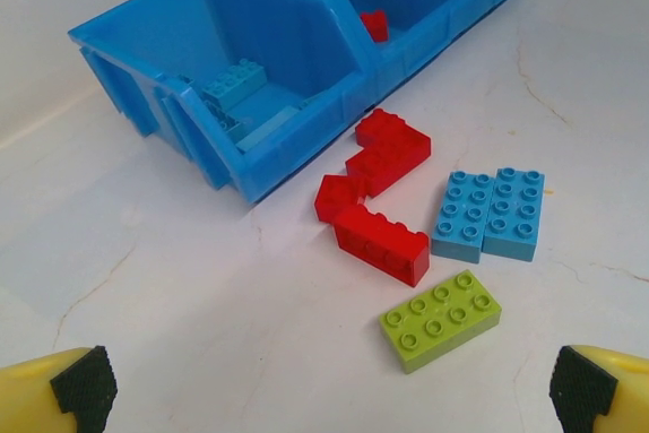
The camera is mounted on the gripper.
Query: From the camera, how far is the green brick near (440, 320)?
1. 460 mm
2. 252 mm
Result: 2.
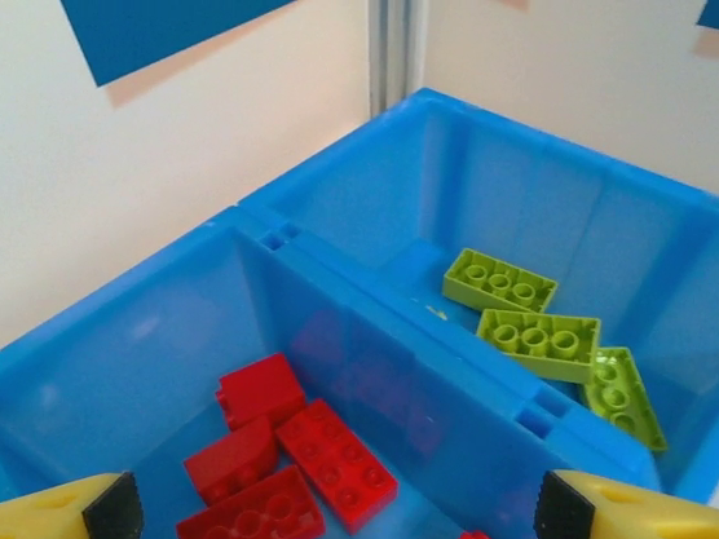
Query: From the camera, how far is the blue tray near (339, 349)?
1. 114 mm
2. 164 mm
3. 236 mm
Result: 3.
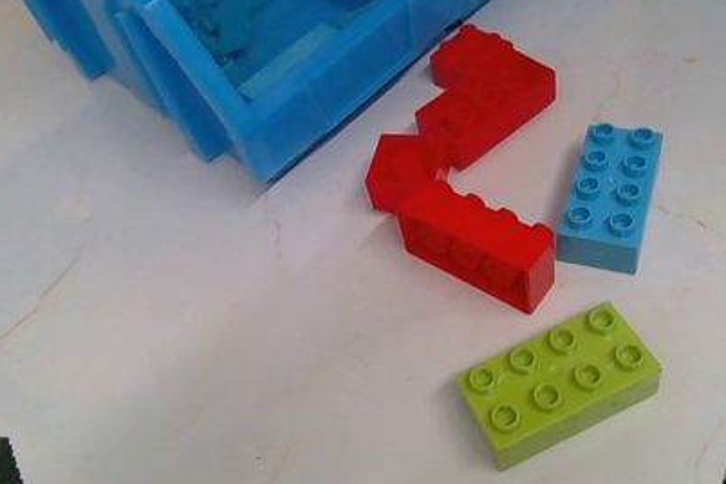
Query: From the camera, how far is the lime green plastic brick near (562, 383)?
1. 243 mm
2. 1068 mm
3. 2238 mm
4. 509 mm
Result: 1.
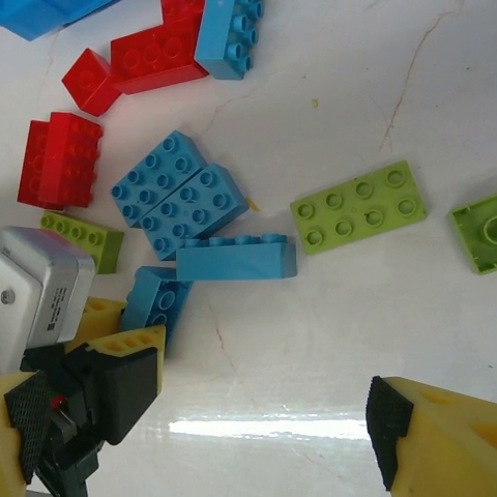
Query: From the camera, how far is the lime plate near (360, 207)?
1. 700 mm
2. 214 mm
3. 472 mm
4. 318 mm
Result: 2.
